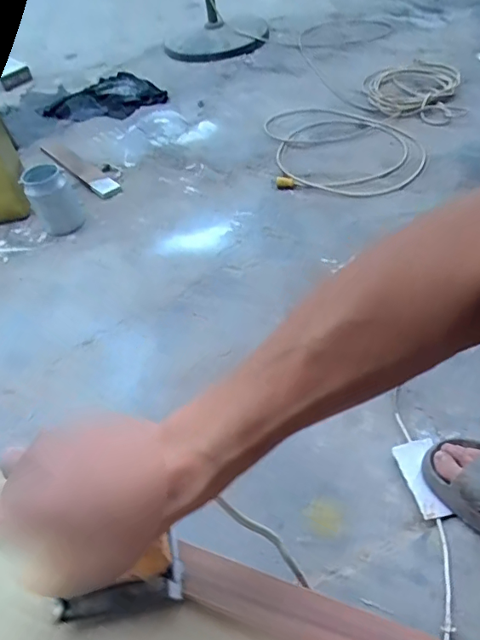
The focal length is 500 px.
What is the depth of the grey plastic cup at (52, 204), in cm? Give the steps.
Opposite edges: (34, 165), (71, 234)
Physical span ≈ 17.8 cm
Span in the image = √((71 − 34)² + (234 − 165)²) = 78 px
Distance = focal length × physical span ÷ span in the image = 500 × 17.8 ÷ 78 = 114.1 cm
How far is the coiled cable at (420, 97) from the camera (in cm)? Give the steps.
Opposite edges: (363, 85), (456, 94)
Physical span ≈ 28.0 cm
Span in the image = √((456 − 363)² + (94 − 85)²) = 93 px
Distance = focal length × physical span ÷ span in the image = 500 × 28.0 ÷ 93 = 150.5 cm
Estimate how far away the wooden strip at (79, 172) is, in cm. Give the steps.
Opposite edges: (49, 145), (115, 195)
Physical span ≈ 22.5 cm
Span in the image = √((115 − 49)² + (195 − 145)²) = 83 px
Distance = focal length × physical span ÷ span in the image = 500 × 22.5 ÷ 83 = 135.5 cm
